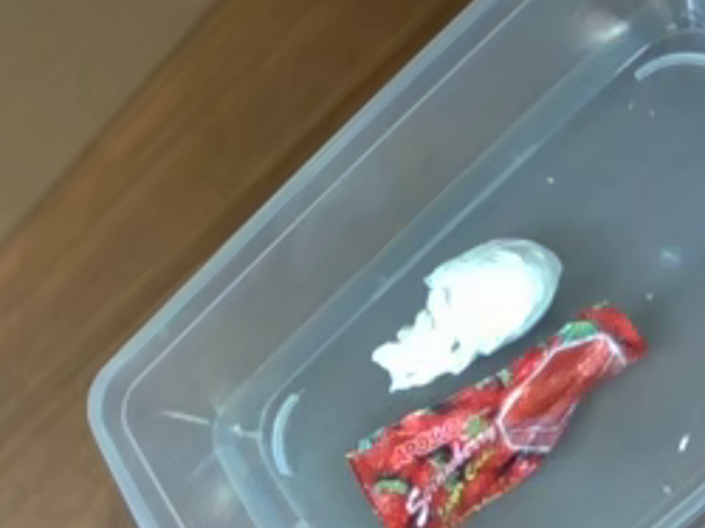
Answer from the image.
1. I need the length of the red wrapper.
136 mm
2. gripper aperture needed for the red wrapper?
42 mm
